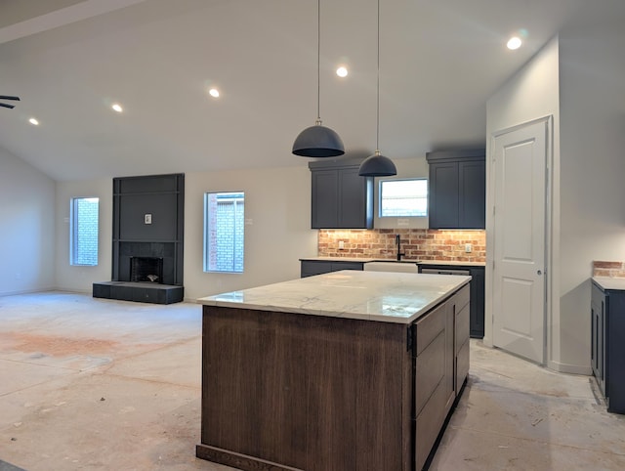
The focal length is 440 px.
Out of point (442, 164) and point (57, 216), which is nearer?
point (442, 164)

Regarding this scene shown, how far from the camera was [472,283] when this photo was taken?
5645 millimetres

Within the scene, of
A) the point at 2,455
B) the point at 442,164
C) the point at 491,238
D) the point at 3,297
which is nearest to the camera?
the point at 2,455

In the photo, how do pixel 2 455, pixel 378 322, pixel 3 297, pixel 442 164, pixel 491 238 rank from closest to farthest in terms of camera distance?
pixel 378 322 → pixel 2 455 → pixel 491 238 → pixel 442 164 → pixel 3 297

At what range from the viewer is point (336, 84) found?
553 centimetres

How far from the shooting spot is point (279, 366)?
91.3 inches

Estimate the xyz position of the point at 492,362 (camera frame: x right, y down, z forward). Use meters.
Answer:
(1.88, 1.32, 4.61)

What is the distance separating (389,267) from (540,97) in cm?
228

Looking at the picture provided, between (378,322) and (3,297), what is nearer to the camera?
(378,322)

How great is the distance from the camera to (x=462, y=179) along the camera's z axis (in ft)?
19.8

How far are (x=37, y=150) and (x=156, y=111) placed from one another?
395 centimetres

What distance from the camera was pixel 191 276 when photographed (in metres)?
8.62

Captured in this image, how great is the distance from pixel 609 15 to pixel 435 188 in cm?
276

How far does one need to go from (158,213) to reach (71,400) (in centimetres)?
596

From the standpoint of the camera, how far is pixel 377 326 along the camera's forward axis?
82.9 inches

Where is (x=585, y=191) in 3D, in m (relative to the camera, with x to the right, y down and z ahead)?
(2.55, -0.42, 4.12)

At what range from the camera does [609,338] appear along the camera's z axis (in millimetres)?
3236

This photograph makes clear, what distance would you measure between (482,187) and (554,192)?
1670mm

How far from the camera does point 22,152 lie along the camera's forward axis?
9.35 metres

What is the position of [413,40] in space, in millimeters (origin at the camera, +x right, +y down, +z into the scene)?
(1056, -2036, 4609)

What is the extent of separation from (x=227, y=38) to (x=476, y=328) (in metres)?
4.66

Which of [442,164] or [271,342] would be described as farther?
[442,164]

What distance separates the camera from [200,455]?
2520 mm
